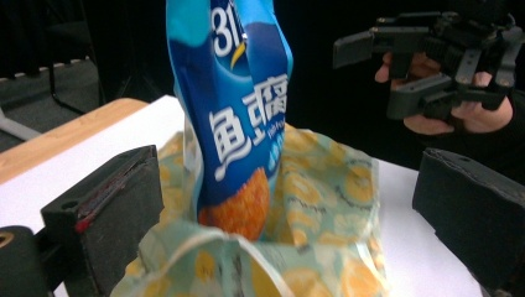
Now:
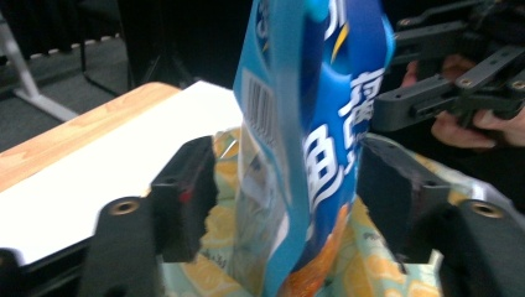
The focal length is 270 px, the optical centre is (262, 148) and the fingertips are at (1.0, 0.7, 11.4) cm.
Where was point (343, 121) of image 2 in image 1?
[247, 107]
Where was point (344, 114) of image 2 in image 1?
[248, 102]
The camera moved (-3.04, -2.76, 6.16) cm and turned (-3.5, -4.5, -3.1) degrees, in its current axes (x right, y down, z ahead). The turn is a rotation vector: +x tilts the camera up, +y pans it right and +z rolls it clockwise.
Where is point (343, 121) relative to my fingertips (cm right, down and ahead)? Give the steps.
In image 1: (247, 107)
Lens distortion: small
Corrected for the turn = (247, 107) rotated by (3.5, 4.5, 3.1) degrees = (271, 90)
Shift in x = 271 − 343 = -72 px
Pixels from centre = 271 − 262 = 9 px
Depth = (focal length × move right − pixels from centre × move ahead) / shift = (270 × (-3.04) − 9 × 6.16) / (-72) = (-820.8 − 55.44) / (-72) = -876.24 / (-72) = 12.2 cm
Right of the camera = (x − centre x) × depth / focal length = (343 − 262) × 12.2 / 270 = 3.7 cm
Down from the camera = (y − centre y) × depth / focal length = (121 − 148) × 12.2 / 270 = -1.2 cm
From the fingertips = (right, down, depth) − fingertips = (3.7, -1.2, 12.2) − (1.0, 0.7, 11.4) = (2.7, -1.9, 0.8) cm
Between the fingers? maybe
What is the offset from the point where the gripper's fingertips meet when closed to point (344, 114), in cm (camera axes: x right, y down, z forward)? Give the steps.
In image 1: (248, 102)
Lens distortion: small
Corrected for the turn = (248, 102) rotated by (3.5, 4.5, 3.1) degrees = (272, 85)
Shift in x = 272 − 344 = -72 px
Pixels from centre = 272 − 262 = 10 px
Depth = (focal length × move right − pixels from centre × move ahead) / shift = (270 × (-3.04) − 10 × 6.16) / (-72) = (-820.8 − 61.6) / (-72) = -882.4 / (-72) = 12.3 cm
Right of the camera = (x − centre x) × depth / focal length = (344 − 262) × 12.3 / 270 = 3.7 cm
Down from the camera = (y − centre y) × depth / focal length = (114 − 148) × 12.3 / 270 = -1.5 cm
From the fingertips = (right, down, depth) − fingertips = (3.7, -1.5, 12.3) − (1.0, 0.7, 11.4) = (2.7, -2.2, 0.9) cm
Between the fingers? no
